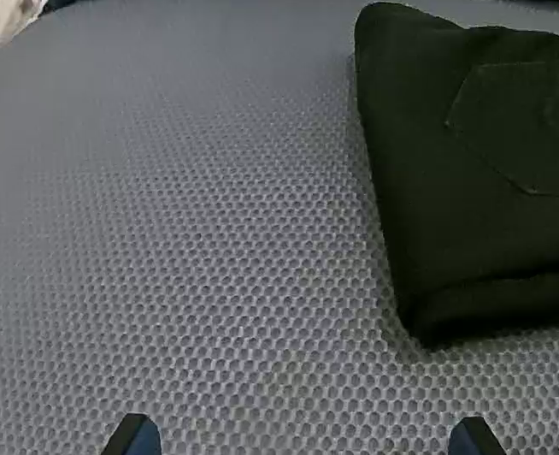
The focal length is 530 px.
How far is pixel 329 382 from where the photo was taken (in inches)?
8.02

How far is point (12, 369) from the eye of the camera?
21.8 centimetres

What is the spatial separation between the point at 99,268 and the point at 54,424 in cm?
8.3

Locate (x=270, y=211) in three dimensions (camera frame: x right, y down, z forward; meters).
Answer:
(-0.005, -0.008, 0.269)

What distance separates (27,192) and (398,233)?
0.221 meters

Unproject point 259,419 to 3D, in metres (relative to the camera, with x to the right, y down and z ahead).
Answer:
(-0.008, 0.074, 0.195)

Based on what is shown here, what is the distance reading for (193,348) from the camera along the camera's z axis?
219mm

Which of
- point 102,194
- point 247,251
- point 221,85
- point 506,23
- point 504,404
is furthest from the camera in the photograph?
point 506,23

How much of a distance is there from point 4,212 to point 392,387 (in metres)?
0.242

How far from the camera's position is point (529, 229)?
0.205 meters

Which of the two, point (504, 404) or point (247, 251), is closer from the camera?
point (504, 404)

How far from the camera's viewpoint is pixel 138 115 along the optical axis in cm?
33.9

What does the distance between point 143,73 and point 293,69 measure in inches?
4.44

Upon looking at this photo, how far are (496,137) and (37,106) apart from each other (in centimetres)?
31.7

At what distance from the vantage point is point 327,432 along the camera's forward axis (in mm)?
189

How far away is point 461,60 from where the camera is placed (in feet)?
0.969

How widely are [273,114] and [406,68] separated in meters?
0.087

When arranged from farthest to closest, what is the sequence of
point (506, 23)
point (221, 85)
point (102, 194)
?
1. point (506, 23)
2. point (221, 85)
3. point (102, 194)

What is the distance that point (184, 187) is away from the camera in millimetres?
287

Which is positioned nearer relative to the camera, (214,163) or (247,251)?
(247,251)

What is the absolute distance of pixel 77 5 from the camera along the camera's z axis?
0.498 metres

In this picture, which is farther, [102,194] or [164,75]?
[164,75]

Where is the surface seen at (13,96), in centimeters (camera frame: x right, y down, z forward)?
(-21.5, -11.1, 38.1)
